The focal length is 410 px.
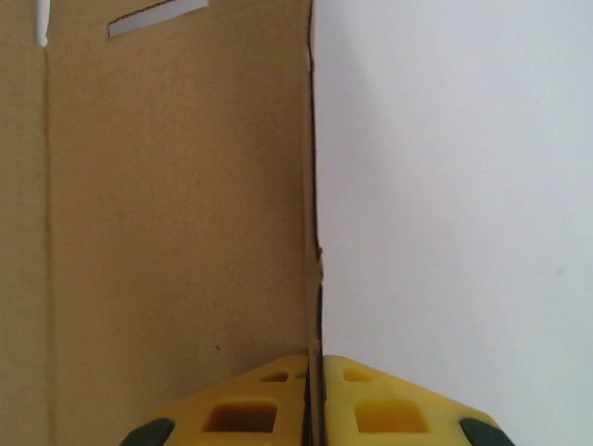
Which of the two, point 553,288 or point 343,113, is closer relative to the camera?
point 343,113

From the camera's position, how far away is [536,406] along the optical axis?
26.0 centimetres

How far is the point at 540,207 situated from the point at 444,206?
0.295 ft

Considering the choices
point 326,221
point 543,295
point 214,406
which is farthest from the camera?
point 543,295

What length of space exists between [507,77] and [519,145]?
0.044 meters

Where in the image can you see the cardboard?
[175,183]

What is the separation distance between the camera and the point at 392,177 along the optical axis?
0.686 ft

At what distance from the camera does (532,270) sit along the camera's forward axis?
26.1 centimetres

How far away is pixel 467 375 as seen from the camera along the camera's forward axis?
9.10 inches

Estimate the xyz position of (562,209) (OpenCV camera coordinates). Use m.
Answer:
(0.187, -0.010, 0.279)

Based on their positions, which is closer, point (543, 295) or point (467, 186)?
point (467, 186)

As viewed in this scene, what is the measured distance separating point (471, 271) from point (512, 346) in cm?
6.2

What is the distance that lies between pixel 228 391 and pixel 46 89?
0.121 meters

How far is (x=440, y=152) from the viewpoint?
0.225 m

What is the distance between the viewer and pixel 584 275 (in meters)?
0.289

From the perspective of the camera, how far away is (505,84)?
254mm

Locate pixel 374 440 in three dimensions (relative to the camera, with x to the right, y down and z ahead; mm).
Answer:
(12, 32, 60)

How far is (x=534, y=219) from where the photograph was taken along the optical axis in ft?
0.866
